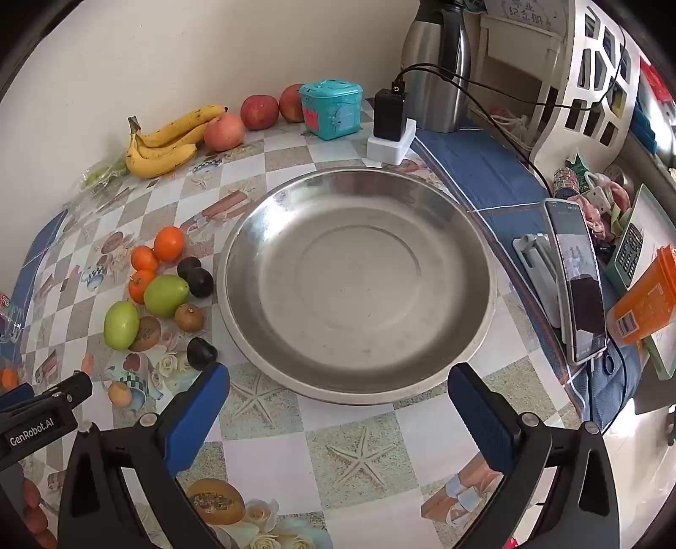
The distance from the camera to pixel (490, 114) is 41 cm.
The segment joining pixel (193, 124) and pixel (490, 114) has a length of 63 cm.
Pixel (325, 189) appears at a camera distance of 26 cm.
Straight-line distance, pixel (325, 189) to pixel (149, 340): 24 cm.
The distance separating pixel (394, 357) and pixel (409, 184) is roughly 17 cm.
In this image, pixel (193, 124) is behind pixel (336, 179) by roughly 9 cm.
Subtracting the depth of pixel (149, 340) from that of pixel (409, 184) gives 4 cm.
